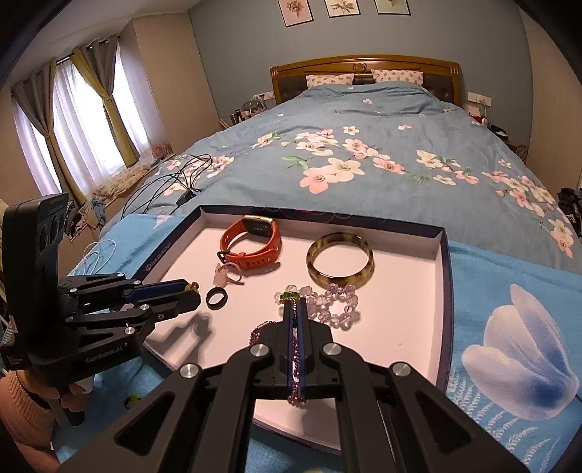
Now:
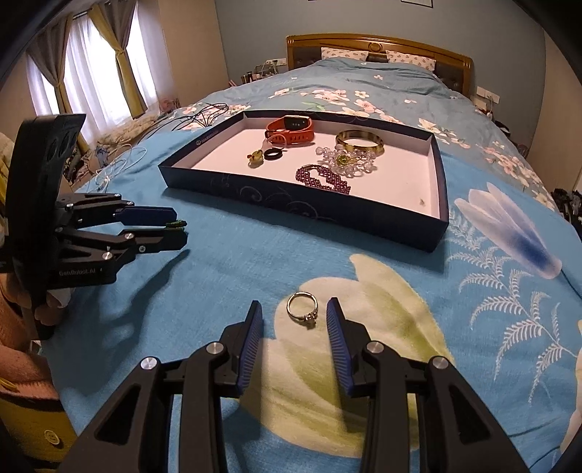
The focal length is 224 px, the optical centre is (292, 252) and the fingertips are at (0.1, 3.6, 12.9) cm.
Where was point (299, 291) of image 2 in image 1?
out of view
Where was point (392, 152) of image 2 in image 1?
[386, 264]
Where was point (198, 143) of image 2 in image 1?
[148, 267]
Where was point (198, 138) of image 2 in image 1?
[148, 259]
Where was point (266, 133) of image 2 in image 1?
[219, 253]
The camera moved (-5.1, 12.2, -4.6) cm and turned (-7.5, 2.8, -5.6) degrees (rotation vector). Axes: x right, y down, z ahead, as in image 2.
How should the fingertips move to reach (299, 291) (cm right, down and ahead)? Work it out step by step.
Same point in image 1: out of view, so can't triangulate
Estimated depth ≈ 13.7 cm
Right of the camera = (x − centre x) × depth ÷ focal length = (299 − 292) × 13.7 ÷ 224 = 0.4 cm
Down from the camera = (y − centre y) × depth ÷ focal length = (291 − 252) × 13.7 ÷ 224 = 2.4 cm
From the fingertips = (right, down, depth) − fingertips = (0.4, 2.4, 13.7) − (0.1, 3.6, 12.9) = (0.3, -1.2, 0.8) cm
Would the fingertips close on that exact spot? maybe
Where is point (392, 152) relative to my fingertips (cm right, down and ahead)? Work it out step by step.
Same point in image 1: (386, 264)
Lens distortion: too large to triangulate
Estimated depth ≈ 23.9 cm
Right of the camera ≈ 12.4 cm
Down from the camera ≈ -12.5 cm
From the fingertips = (right, down, depth) − fingertips = (12.4, -12.5, 23.9) − (0.1, 3.6, 12.9) = (12.3, -16.1, 11.0) cm
Would the fingertips close on that exact spot? no
